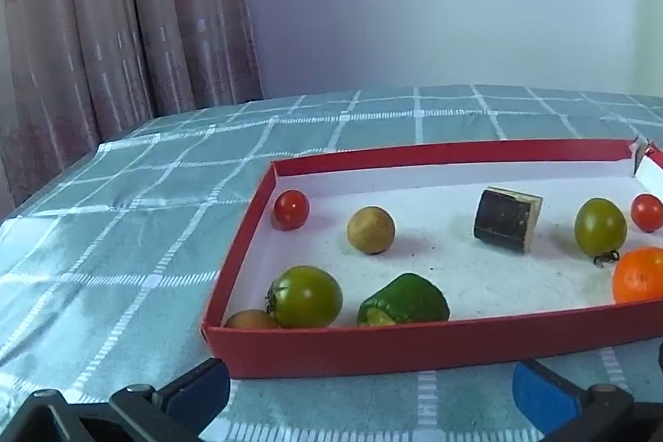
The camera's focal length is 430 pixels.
true width of the tan round fruit = 3.0 cm.
shallower of the green cucumber chunk and the checked green tablecloth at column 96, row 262 = The green cucumber chunk.
closer one (the tan round fruit, the red tray) = The red tray.
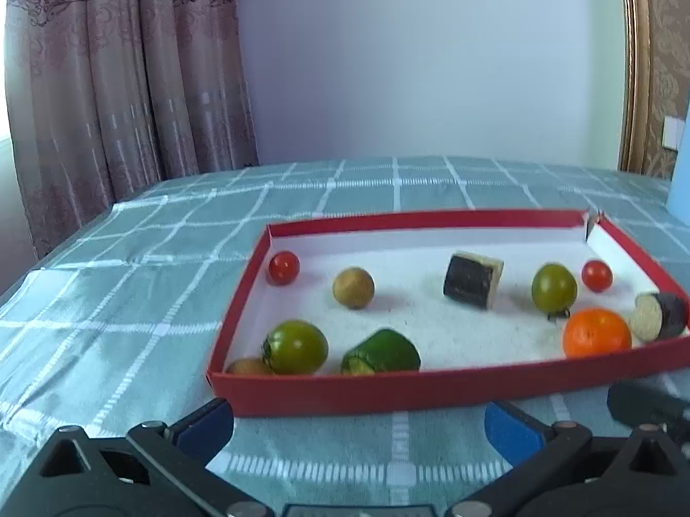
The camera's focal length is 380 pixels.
true width of the dark eggplant chunk = 3.8 cm.
shallower of the red tray and the checked tablecloth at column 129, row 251 = The red tray.
